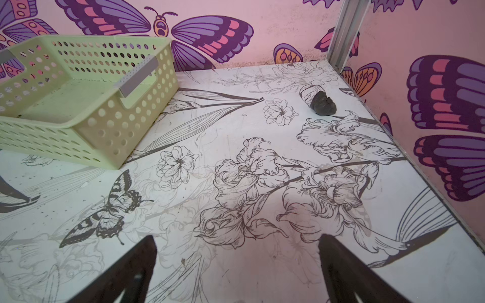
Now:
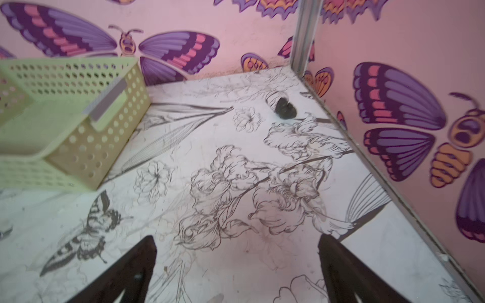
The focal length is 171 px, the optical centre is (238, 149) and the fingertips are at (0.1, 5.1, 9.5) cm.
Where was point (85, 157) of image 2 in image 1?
[112, 133]
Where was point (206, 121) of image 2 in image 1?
[234, 110]
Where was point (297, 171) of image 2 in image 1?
[335, 173]
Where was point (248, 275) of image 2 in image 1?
[274, 284]
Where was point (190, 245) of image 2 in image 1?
[210, 239]
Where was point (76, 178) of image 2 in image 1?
[101, 153]
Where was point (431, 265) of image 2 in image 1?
out of view
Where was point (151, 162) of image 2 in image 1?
[175, 146]
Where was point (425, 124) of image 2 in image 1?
out of view
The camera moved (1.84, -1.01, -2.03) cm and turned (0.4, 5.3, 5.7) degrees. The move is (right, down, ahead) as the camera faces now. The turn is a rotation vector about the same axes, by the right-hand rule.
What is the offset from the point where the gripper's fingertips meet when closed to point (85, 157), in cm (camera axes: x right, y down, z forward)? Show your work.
Same point in image 1: (112, 133)
Lens distortion: small, but non-square pixels can throw off triangulation
Depth by eye ~ 20.8 cm
Right of the camera = (x - centre x) * depth / focal length = (85 - 238) * 20.8 / 171 = -18.6 cm
Down from the camera = (y - centre y) * depth / focal length = (157 - 149) * 20.8 / 171 = 1.0 cm
From the fingertips = (right, down, depth) - fingertips = (-18.6, 1.0, 20.8) - (0.1, 5.1, 9.5) = (-18.7, -4.1, 11.3) cm
Between the fingers? no
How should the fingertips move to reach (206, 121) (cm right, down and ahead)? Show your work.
Same point in image 1: (234, 110)
Lens distortion: small
With the camera's turn undone = (234, 110) rotated by (-0.4, -5.3, -5.7) degrees = (214, 112)
Shift in y = 112 - 121 = -9 px, too small to triangulate
Depth by eye ~ 30.8 cm
Right of the camera ~ -5.6 cm
Down from the camera ~ -4.7 cm
From the fingertips = (right, down, depth) - fingertips = (-5.6, -4.7, 30.8) - (0.1, 5.1, 9.5) = (-5.7, -9.8, 21.3) cm
Between the fingers? no
